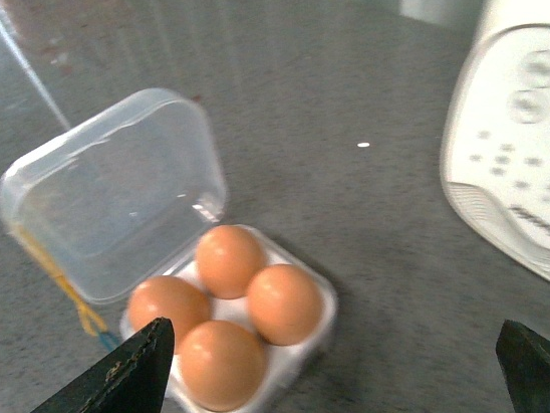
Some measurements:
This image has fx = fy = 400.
### Determine how far the end effector tips are from the top egg at (230, 256). Measure in cm. Leave out the unit.
13.9

